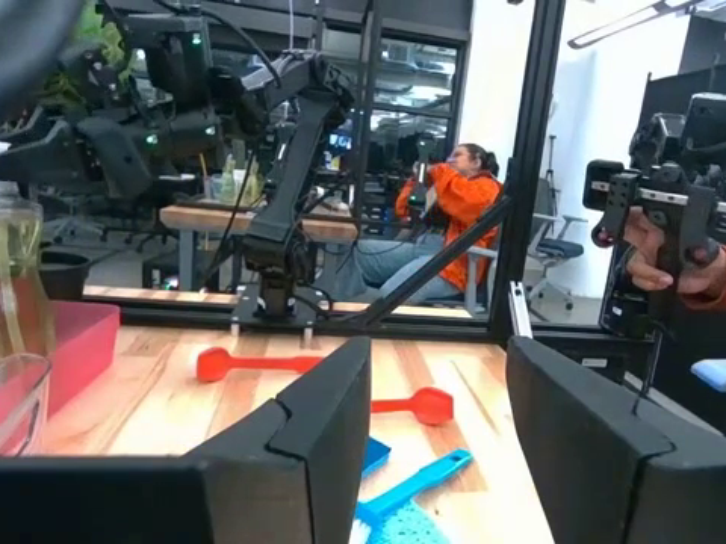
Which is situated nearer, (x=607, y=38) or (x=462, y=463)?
(x=462, y=463)

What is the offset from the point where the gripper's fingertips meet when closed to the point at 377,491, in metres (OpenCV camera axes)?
(-0.006, 0.163, 0.297)

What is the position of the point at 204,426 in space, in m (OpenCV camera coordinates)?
(-0.152, 0.150, 0.484)

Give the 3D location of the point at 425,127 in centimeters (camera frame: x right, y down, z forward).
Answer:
(58.1, -131.9, 445.7)

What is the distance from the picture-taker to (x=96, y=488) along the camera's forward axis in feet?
0.120

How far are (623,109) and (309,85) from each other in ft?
12.825

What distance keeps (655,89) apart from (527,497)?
9.391 feet

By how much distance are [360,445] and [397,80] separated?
468.7cm

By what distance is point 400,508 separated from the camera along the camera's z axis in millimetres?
367

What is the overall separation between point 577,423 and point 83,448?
1.553ft

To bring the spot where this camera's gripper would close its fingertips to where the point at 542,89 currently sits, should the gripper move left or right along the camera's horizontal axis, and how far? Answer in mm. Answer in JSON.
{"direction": "right", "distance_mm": 242}

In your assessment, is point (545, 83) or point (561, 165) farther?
point (561, 165)

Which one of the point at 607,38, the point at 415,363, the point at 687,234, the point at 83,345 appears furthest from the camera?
the point at 607,38

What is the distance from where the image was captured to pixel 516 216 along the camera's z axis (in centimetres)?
73.1

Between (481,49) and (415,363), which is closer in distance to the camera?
(415,363)

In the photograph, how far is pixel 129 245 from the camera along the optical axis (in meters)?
4.014

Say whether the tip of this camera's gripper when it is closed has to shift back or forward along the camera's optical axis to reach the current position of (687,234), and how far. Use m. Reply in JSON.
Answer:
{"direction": "forward", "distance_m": 0.315}

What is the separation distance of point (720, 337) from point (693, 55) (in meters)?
3.540

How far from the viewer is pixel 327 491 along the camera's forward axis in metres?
0.067

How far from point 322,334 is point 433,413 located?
0.919ft

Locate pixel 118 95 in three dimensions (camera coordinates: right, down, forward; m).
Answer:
(-0.225, -0.163, 0.470)

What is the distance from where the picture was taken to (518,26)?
412.3cm

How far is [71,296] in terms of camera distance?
654mm

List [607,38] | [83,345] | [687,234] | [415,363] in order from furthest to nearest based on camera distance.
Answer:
[607,38], [415,363], [83,345], [687,234]

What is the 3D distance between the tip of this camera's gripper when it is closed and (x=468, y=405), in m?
0.488

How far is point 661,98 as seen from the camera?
2.506m

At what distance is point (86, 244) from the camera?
12.824 ft
